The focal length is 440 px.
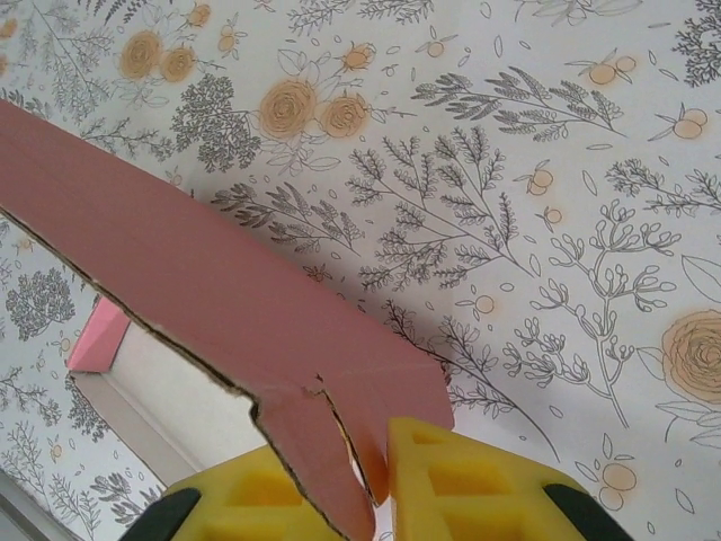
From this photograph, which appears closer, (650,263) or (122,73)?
(650,263)

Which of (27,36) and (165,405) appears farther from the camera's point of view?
(27,36)

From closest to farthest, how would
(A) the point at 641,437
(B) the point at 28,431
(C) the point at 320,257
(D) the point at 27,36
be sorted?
(A) the point at 641,437, (C) the point at 320,257, (B) the point at 28,431, (D) the point at 27,36

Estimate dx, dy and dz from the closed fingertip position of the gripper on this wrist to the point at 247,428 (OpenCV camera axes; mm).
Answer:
(-65, 52, 148)

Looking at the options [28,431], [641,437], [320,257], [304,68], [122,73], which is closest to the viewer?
[641,437]

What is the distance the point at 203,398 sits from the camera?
25.4cm

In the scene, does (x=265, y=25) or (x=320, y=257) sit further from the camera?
(x=265, y=25)

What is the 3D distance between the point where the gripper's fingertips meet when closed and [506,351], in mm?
139

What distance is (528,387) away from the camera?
20.8 cm

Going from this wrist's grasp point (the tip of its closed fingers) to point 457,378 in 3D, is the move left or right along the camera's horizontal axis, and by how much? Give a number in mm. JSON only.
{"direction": "right", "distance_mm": 46}

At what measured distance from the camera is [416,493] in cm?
6.2

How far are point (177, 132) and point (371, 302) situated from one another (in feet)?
0.624

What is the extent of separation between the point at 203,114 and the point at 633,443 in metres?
0.315

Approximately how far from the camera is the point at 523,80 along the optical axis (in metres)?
0.232

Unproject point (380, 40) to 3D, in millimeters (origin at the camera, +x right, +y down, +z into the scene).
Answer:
(10, -140, 265)

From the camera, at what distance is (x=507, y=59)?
0.237m

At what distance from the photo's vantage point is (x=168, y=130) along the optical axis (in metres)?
0.312

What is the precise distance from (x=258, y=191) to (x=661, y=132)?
0.722 feet

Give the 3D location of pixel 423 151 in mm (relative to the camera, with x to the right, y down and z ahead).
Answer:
(33, -66, 244)

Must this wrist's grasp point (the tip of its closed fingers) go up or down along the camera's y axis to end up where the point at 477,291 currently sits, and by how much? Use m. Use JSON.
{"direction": "up", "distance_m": 0.025}

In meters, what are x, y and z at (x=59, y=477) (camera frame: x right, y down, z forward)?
(-0.207, 0.141, 0.296)

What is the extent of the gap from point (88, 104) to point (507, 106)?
0.320m

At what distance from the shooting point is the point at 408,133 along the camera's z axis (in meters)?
0.249

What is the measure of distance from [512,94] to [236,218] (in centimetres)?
17.8

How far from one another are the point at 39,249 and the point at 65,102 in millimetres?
123

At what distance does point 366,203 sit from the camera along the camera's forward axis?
251 millimetres

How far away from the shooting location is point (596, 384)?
0.199m
